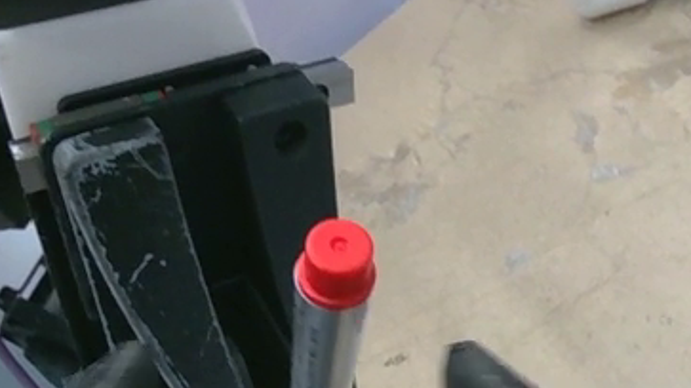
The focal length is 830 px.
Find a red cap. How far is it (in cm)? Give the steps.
Pixel: (337, 272)
Opposite edges: (335, 219), (335, 309)
Apparent span = 309 - 219 = 90 px
Actual span: about 1.2 cm
Depth = focal length * actual span / apparent span = 830 * 1.2 / 90 = 11.1 cm
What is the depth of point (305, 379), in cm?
13.1
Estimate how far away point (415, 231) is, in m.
0.53
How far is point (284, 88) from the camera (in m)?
0.18
